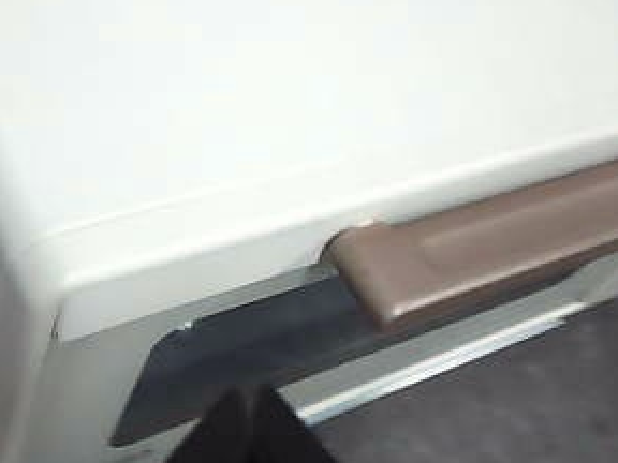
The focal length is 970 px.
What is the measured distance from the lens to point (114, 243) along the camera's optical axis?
0.212 m

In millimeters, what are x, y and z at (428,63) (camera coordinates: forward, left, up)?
(281, -34, 49)

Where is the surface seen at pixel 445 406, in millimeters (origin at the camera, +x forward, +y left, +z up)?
(472, -64, -83)

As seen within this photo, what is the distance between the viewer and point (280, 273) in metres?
0.257

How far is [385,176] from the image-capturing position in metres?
0.251

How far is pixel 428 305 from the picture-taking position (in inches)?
9.89

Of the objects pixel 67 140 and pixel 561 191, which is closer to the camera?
pixel 67 140

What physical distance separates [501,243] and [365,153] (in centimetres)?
4.8

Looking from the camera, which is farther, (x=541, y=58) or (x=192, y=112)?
(x=541, y=58)

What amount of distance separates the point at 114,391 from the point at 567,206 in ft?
0.461

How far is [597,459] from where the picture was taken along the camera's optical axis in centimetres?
48.3

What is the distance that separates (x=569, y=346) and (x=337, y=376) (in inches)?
7.05

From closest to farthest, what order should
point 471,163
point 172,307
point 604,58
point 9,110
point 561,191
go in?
point 9,110, point 172,307, point 471,163, point 561,191, point 604,58

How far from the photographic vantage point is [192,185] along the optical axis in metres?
0.228

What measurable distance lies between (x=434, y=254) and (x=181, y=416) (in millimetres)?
119

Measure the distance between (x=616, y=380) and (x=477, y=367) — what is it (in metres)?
0.079

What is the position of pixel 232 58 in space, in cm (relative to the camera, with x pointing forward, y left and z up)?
(25.6, 2.0, 4.6)

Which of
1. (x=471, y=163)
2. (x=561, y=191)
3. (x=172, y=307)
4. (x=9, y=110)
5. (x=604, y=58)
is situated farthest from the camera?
(x=604, y=58)

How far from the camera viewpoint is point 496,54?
0.963ft

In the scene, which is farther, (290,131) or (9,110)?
(290,131)

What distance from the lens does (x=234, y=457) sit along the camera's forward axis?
10.4cm

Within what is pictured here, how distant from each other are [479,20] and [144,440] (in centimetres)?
17.8

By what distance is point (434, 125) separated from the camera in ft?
0.878
